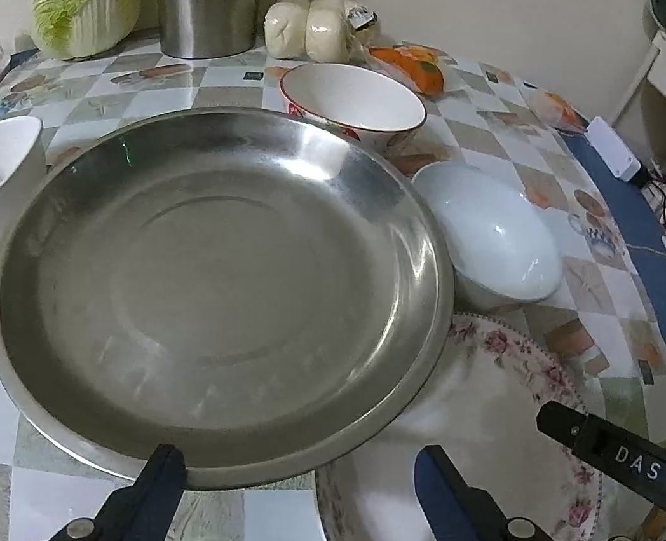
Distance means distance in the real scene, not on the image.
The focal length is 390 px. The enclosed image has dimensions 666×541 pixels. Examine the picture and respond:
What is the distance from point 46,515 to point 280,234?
20.6 cm

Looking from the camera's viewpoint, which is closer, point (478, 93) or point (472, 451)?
point (472, 451)

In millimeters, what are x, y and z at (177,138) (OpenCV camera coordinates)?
(-99, -92, 235)

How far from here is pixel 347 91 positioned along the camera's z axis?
12.98 inches

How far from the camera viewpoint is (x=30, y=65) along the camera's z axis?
1.287 ft

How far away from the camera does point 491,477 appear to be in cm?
18.9

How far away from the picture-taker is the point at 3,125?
214mm

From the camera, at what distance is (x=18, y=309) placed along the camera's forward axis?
14.2 centimetres

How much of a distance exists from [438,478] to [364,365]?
0.318ft

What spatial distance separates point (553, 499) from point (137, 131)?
1.147ft

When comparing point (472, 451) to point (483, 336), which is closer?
point (472, 451)

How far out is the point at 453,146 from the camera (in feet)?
1.26

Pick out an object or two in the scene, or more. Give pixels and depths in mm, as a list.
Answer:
- wide steel plate (216, 288): 198 mm
- red-rimmed bowl (353, 97): 333 mm
- plain white bowl (489, 231): 280 mm
- floral plate (521, 421): 214 mm
- counter (210, 523): 150 mm

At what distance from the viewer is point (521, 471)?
0.19 meters

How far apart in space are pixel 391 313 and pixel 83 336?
0.514 feet

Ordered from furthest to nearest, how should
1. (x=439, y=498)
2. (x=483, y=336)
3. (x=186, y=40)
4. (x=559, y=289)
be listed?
1. (x=186, y=40)
2. (x=559, y=289)
3. (x=483, y=336)
4. (x=439, y=498)

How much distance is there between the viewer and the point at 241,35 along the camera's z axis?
43.0cm

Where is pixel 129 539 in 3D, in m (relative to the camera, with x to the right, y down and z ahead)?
(-0.042, 0.054, 0.058)
